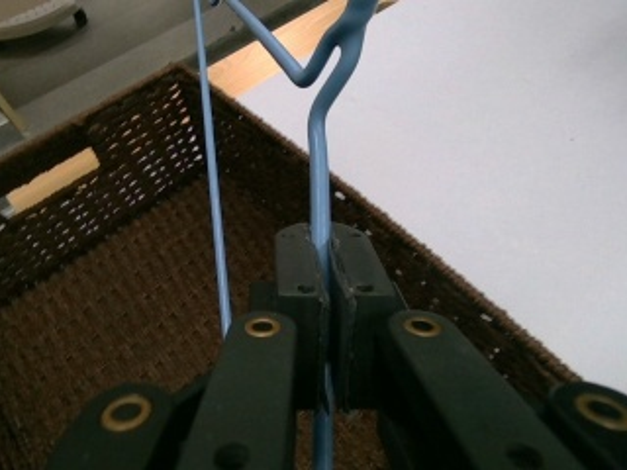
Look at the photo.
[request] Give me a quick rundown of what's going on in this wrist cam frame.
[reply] A black gripper is closed on a piece of blue hanger that runs up out of the top of the frame. Below and to the left is a dark brown woven basket with openings in its sides. A plain white surface fills the right side, and a grey area shows at the top left.
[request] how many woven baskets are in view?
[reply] Just one
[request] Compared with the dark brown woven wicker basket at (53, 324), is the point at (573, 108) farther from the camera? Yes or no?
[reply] Yes.
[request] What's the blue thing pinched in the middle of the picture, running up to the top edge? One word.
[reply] Hanger
